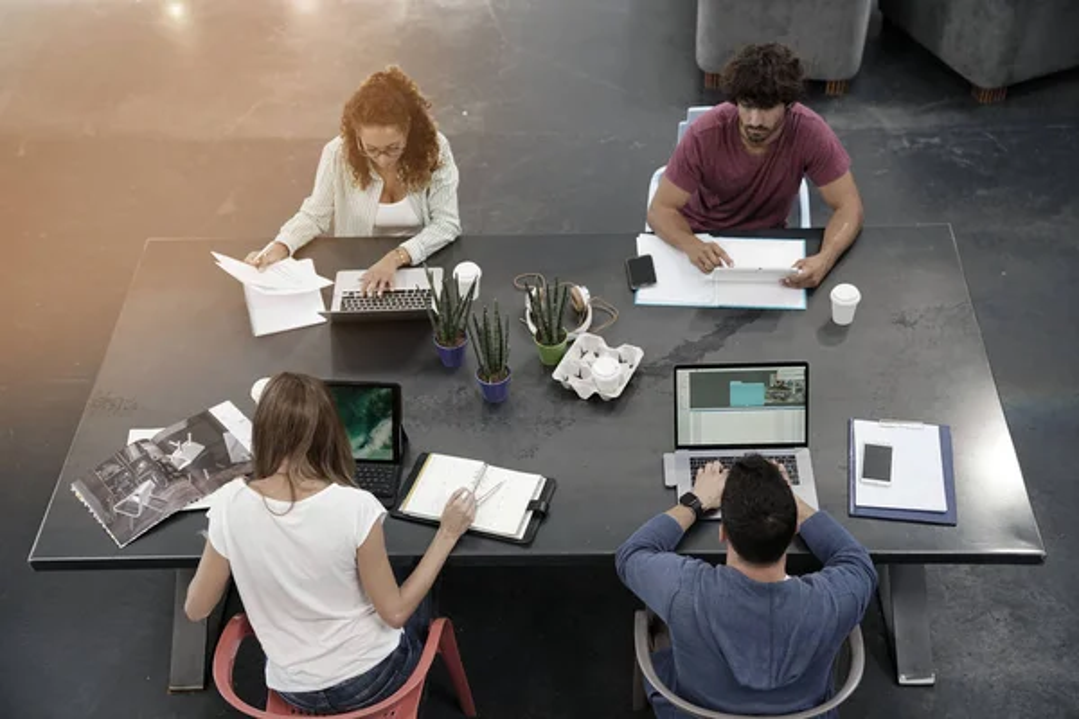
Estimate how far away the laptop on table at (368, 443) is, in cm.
272.5
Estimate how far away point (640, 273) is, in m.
3.25
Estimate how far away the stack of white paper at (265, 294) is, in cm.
321.5
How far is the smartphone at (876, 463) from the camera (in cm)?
265.2
